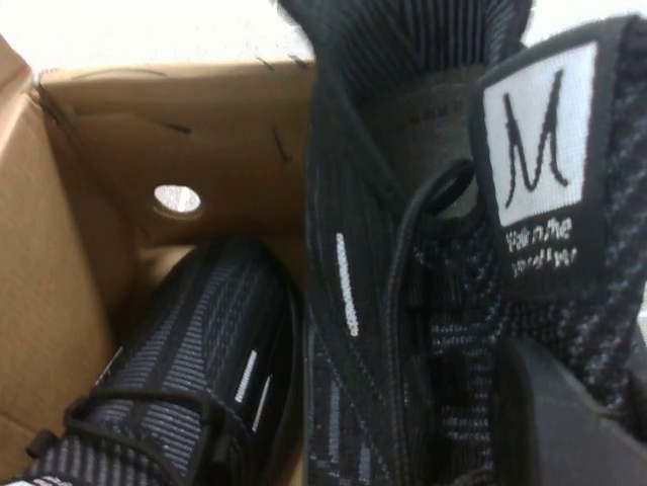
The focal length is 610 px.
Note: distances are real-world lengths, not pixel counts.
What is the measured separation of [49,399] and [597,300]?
0.754 ft

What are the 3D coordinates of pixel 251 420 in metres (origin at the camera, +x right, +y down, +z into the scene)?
(-0.027, 0.065, 0.243)

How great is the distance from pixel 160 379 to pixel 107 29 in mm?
378

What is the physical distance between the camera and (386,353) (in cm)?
14.5

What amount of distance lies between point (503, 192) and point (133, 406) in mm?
171

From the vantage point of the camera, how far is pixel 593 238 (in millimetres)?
102

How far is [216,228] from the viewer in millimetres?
335

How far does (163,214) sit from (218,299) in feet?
0.265

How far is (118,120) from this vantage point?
0.268 metres

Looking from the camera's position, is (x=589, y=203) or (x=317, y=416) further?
(x=317, y=416)

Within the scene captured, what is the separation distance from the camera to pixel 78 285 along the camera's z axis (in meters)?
0.280

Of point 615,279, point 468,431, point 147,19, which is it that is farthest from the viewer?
point 147,19

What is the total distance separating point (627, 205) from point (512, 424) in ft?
0.131

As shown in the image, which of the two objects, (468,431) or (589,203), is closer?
(589,203)

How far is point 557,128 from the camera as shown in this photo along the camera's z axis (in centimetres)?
10.5

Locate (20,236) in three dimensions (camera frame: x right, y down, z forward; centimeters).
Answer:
(-11.7, -0.8, 24.1)

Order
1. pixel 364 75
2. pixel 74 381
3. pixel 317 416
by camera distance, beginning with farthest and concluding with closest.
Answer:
pixel 74 381 → pixel 364 75 → pixel 317 416

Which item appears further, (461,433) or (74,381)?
(74,381)

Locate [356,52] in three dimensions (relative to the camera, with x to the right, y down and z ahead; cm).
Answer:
(1.1, -6.4, 19.3)

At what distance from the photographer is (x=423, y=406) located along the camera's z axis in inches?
5.58

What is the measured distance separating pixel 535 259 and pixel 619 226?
1.5cm

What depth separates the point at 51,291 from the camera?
26.0 centimetres

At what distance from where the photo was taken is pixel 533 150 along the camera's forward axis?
11.0 cm
